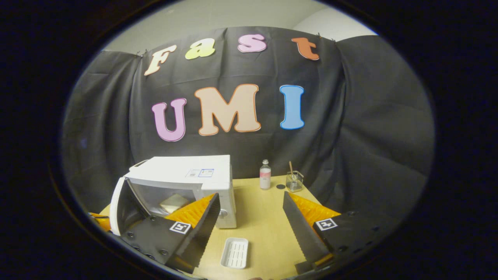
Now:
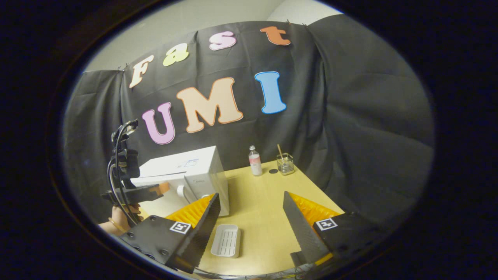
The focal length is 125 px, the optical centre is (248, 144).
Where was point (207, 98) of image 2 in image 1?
[227, 102]
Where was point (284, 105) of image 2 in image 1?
[302, 123]
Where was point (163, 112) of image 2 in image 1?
[176, 108]
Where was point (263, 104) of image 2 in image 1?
[283, 119]
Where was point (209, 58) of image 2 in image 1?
[235, 59]
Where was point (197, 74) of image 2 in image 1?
[220, 74]
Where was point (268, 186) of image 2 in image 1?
[275, 201]
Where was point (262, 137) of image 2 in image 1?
[274, 151]
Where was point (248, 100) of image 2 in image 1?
[269, 111]
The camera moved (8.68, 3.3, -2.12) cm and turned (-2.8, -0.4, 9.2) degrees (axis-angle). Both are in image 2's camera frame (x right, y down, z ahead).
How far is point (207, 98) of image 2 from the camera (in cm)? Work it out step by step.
Same point in image 1: (227, 102)
Lens distortion: too large to triangulate
Depth by eye ≈ 65.5 cm
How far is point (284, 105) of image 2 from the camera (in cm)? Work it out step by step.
Same point in image 1: (302, 123)
Lens distortion: too large to triangulate
Depth by eye ≈ 72.3 cm
